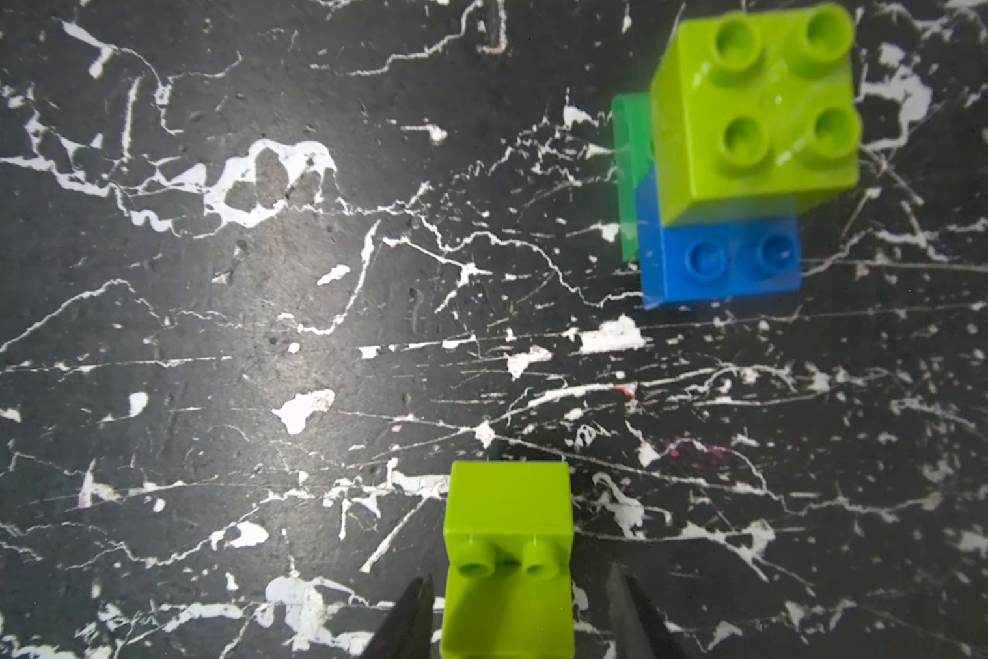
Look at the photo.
Using clock directions with 12 straight ahead, is the blue brick at 734,258 nearer 3 o'clock or 9 o'clock for someone in front of the camera facing it?
Answer: 9 o'clock
Working right-to-left across the frame, which of the blue brick at 734,258 and the lime-green brick at 509,635 gets handled last, the lime-green brick at 509,635 or the blue brick at 734,258?
Answer: the lime-green brick
